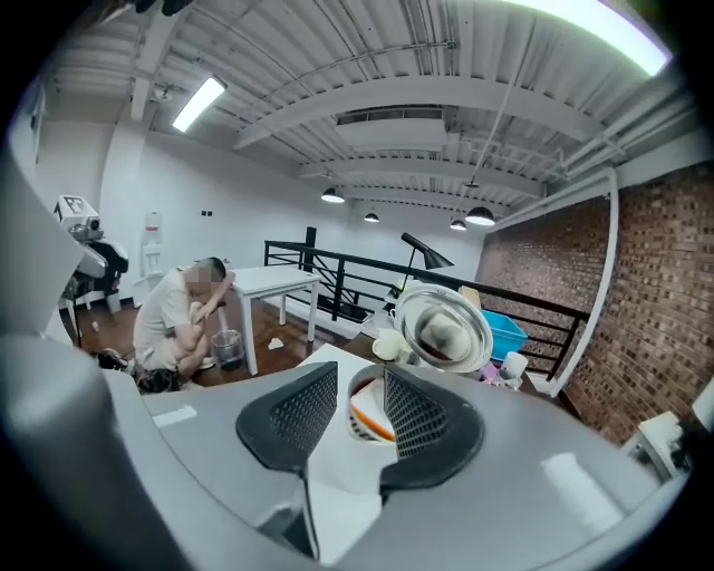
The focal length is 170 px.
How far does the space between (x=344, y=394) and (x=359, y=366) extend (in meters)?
0.133

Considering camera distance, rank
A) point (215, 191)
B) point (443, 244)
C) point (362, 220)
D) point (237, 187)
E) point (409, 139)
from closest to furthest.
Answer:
point (409, 139) → point (215, 191) → point (237, 187) → point (443, 244) → point (362, 220)

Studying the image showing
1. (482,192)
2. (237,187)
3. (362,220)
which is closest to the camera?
(237,187)

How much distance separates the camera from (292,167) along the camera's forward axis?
3.909 m

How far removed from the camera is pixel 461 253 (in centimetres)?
568.1

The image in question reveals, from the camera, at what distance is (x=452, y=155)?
238.9 cm

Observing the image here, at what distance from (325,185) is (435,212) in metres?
4.192

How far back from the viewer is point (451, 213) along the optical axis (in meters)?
5.628

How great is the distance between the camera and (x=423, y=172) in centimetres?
286.1

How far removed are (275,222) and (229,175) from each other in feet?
5.196

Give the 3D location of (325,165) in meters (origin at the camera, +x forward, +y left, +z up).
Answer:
(3.748, 0.849, 2.999)

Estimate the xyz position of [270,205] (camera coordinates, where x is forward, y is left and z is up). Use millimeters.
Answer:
(3703, 2193, 1924)

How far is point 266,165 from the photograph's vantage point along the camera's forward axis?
3232 mm

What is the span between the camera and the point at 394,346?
574 millimetres

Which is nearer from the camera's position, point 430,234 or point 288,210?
point 288,210

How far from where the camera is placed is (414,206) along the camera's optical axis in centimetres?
614.4

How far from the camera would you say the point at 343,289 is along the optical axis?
2107 millimetres

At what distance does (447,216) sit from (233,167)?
22.129 ft

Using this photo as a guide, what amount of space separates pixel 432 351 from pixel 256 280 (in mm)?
1368

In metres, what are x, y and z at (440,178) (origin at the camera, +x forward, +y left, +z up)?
(3.510, -2.008, 2.554)

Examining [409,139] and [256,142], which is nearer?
[409,139]

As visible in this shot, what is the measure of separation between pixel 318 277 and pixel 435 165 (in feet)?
10.309
